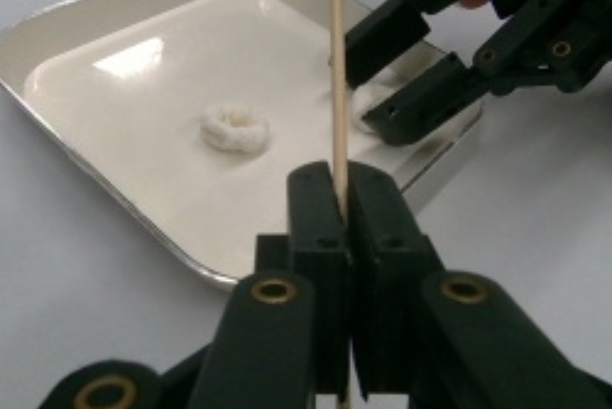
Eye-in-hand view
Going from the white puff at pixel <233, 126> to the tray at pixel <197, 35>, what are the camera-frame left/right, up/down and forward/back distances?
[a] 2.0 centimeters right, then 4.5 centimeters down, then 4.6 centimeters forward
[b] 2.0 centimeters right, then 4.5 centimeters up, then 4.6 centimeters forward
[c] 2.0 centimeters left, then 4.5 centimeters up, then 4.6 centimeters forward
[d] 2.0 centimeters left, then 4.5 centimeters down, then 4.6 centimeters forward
c
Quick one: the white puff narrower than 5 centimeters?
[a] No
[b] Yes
b
